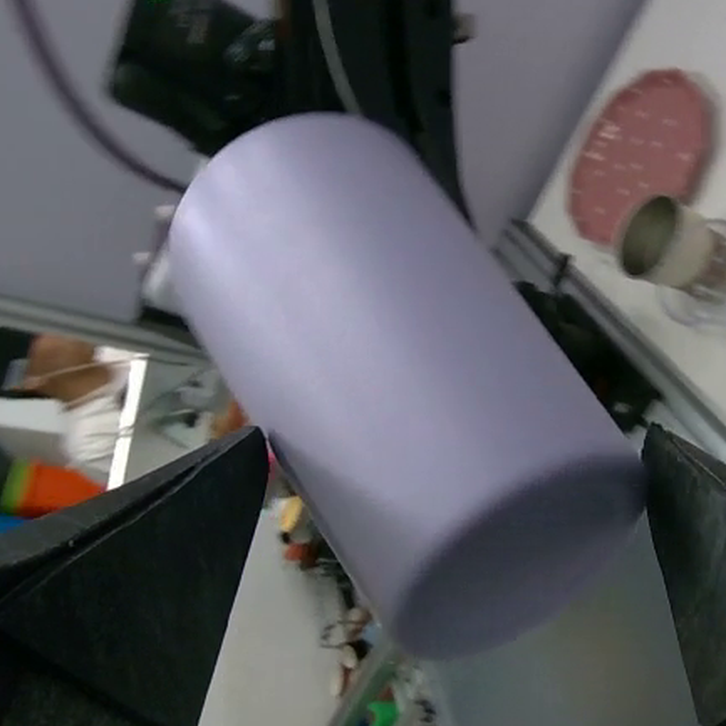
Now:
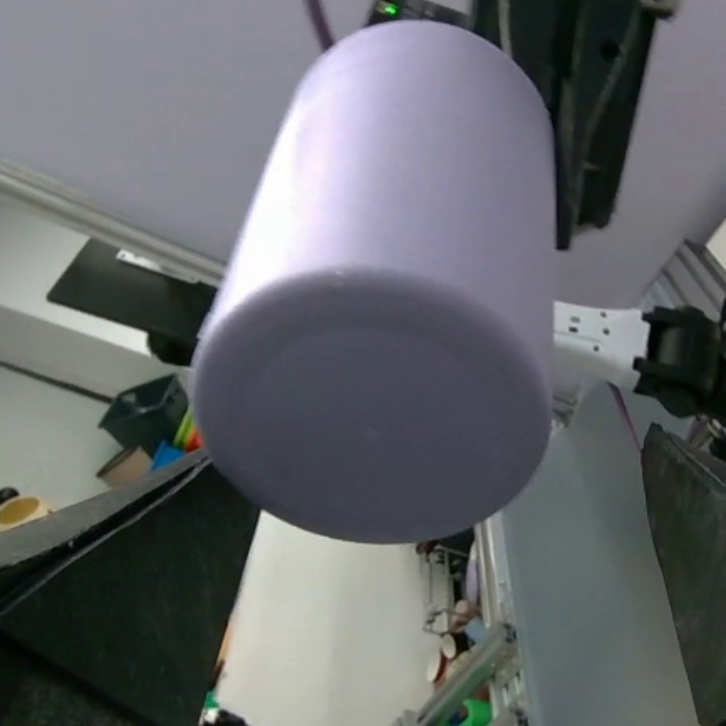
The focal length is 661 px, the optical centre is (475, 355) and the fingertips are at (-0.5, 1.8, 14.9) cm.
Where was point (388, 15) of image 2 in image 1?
[156, 2]
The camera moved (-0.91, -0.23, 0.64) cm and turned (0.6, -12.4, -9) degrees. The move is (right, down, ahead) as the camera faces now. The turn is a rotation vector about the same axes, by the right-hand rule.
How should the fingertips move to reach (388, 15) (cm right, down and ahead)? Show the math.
In image 1: (156, 2)
Lens distortion: too large to triangulate
Estimated depth ≈ 30.3 cm
Right of the camera ≈ -4.1 cm
Down from the camera ≈ -15.8 cm
Offset = (right, down, depth) − fingertips = (-4.1, -15.8, 30.3) − (-0.5, 1.8, 14.9) = (-3.6, -17.6, 15.4) cm
Is that point where the fingertips would close? no
